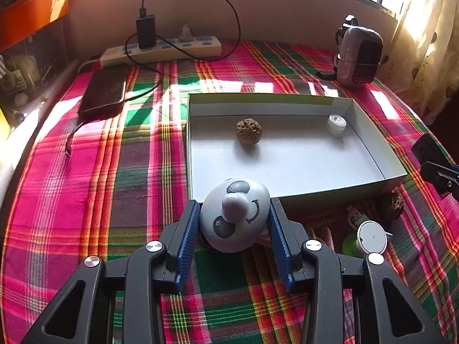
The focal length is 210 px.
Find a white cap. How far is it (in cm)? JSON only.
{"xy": [336, 123], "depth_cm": 25.7}
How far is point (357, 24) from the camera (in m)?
0.34
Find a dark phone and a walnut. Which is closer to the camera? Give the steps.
Dark phone: pixel (102, 102), depth ≈ 26.0 cm
Walnut: pixel (248, 130), depth ≈ 22.8 cm
Depths: 22.8 < 26.0
Answer: walnut
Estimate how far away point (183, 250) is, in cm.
7.8
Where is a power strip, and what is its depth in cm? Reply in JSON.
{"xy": [202, 47], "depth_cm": 39.1}
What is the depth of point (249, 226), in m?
0.10
